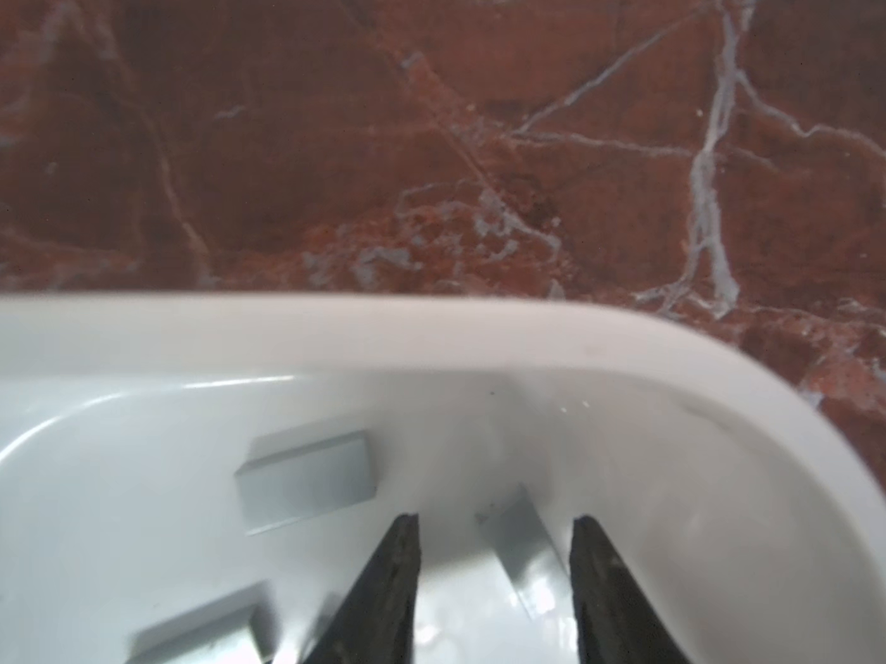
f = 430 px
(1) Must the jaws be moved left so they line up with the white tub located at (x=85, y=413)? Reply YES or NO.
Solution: YES
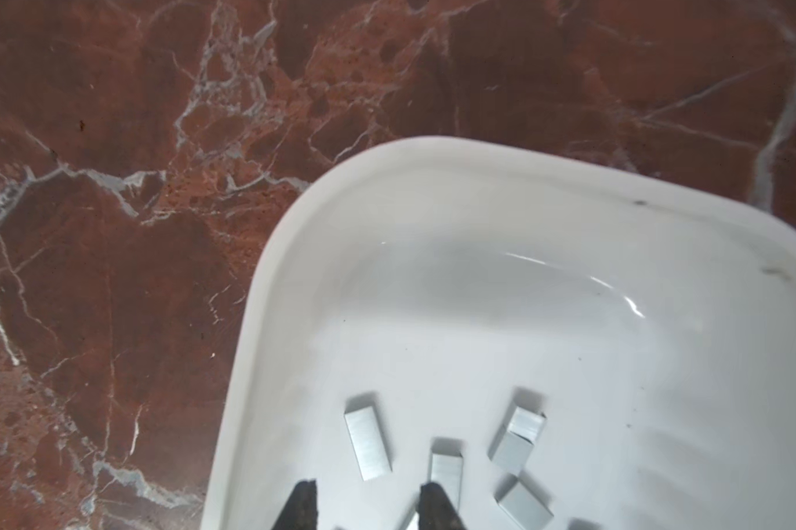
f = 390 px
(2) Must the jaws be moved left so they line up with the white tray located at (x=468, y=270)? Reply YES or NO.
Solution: NO
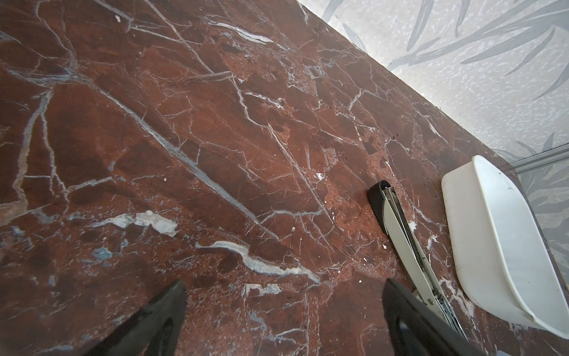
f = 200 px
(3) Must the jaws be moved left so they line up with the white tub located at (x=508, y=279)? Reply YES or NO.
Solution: NO
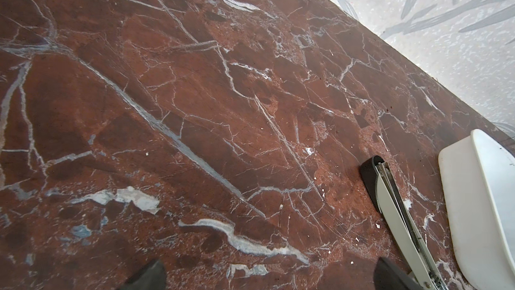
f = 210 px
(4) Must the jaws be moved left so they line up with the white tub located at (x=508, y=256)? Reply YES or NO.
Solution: NO
